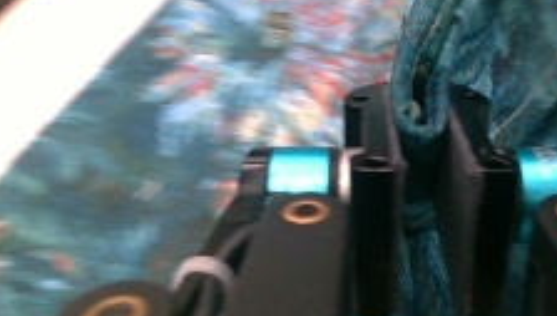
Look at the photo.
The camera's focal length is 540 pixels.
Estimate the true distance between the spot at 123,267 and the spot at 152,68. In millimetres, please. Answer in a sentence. The actual distance between the spot at 123,267 and the spot at 152,68 is close to 91 mm.
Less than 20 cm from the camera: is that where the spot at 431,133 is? yes
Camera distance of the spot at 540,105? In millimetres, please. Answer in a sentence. The spot at 540,105 sits 148 mm from the camera.
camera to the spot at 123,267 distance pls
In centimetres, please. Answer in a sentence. From the lens, the spot at 123,267 is about 19.7 cm away.
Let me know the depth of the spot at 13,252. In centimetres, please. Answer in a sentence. The camera sees the spot at 13,252 at a depth of 21.8 cm.
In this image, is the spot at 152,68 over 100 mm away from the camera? yes
